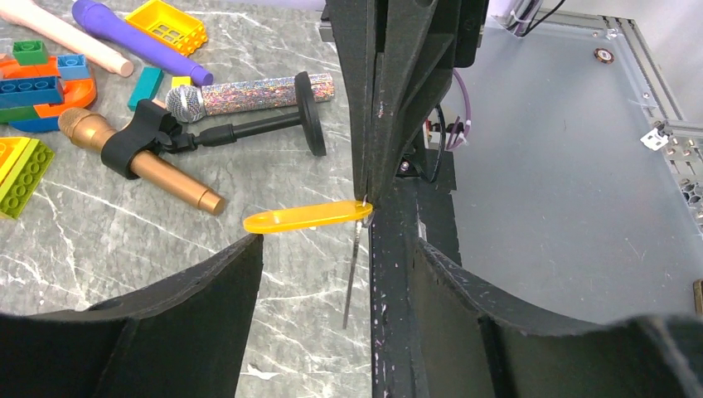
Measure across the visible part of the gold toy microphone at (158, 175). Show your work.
True size ≈ 23.1 cm
Endpoints: (62, 113), (217, 214)
Apparent size = sqrt((217 - 62)^2 + (214 - 113)^2) = 185 px
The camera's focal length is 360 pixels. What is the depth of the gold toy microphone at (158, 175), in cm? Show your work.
Distance = focal length * true size / apparent size = 360 * 23.1 / 185 = 45.0 cm
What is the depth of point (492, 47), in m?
0.660
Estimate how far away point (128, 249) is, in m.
0.419
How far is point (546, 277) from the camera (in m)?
0.467
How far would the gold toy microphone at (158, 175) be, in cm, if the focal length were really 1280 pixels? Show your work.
Distance = focal length * true size / apparent size = 1280 * 23.1 / 185 = 159.8 cm
